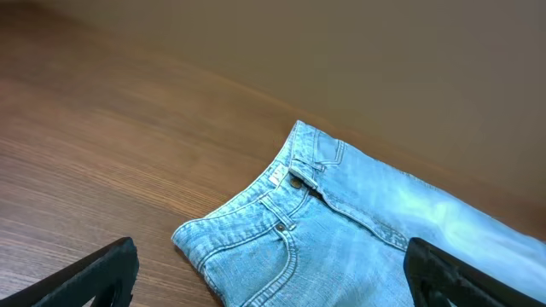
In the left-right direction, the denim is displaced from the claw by 2.1 cm to the right.
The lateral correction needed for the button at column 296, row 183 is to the right.
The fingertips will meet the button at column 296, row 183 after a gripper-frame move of 3.0 cm to the right, 12.2 cm down and 23.7 cm forward.
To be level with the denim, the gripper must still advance 14.7 cm.
